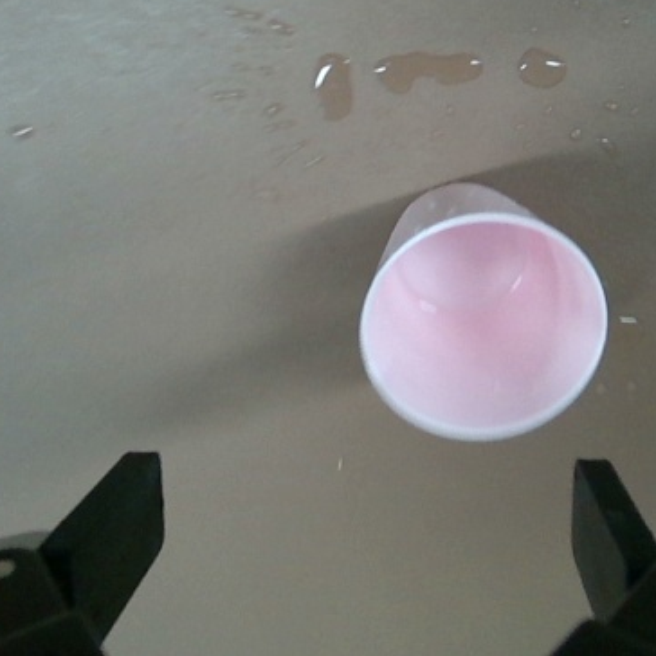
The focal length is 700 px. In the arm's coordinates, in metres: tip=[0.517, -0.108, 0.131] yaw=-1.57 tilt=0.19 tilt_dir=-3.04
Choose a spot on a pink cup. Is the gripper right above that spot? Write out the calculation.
Pink cup: at (485, 307)
Spot straight below the gripper: (376, 372)
Offset right in the picture ≈ 0.045 m
Offset up in the picture ≈ -0.009 m (measured in the arm's xy plane; from this camera angle, the point appears above the landing spot)
Picture right, in the arm's axes = (cos(yaw), sin(yaw)) = (cos(-1.57), sin(-1.57)) = (0.001, -1.000)
Picture up, in the arm's axes = (-sin(yaw), cos(yaw)) = (1.000, 0.001)
Move = offset right * picture right + offset up * picture up = 0.045 * (0.001, -1.000) + (-0.009) * (1.000, 0.001) = (-0.009, -0.045) m
Goal = tip + move = (0.517, -0.108) + (-0.009, -0.045) = (0.508, -0.153) m
Length of the move = sqrt((-0.009)^2 + (-0.045)^2) = 0.046 m
Lined up (within 0.02 m)? 0.046 >= 0.02, so no
